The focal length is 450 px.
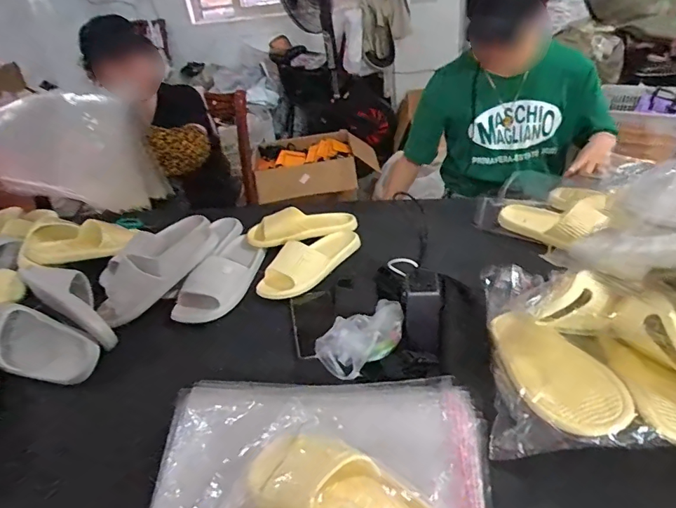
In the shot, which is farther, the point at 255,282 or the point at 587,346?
the point at 255,282

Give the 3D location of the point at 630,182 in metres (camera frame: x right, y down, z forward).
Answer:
(0.456, -0.112, 0.701)

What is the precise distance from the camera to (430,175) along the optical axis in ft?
8.67

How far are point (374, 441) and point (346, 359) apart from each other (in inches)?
5.04

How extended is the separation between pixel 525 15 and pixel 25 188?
45.24 inches

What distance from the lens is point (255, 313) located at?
0.89 m

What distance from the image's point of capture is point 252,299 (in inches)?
35.31

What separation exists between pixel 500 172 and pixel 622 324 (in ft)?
2.50

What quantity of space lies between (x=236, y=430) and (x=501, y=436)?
0.35 meters

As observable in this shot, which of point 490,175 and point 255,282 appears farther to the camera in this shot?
point 490,175

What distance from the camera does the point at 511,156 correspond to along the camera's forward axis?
47.68 inches

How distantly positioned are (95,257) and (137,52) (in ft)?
3.00

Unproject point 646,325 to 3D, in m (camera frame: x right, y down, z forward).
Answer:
(0.368, 0.085, 0.537)

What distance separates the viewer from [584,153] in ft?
3.60

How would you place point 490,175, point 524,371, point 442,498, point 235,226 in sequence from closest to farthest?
1. point 442,498
2. point 524,371
3. point 235,226
4. point 490,175

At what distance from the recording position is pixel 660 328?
51.8 cm

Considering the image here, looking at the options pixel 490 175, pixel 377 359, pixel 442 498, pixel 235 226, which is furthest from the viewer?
pixel 490 175

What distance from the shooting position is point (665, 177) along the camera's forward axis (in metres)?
0.67

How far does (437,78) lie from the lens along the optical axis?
1.26 metres

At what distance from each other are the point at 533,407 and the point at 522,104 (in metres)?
0.89

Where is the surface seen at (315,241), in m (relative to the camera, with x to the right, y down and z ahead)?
(-0.049, -0.029, 1.007)

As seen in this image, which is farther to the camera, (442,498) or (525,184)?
(525,184)

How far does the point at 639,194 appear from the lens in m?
0.69
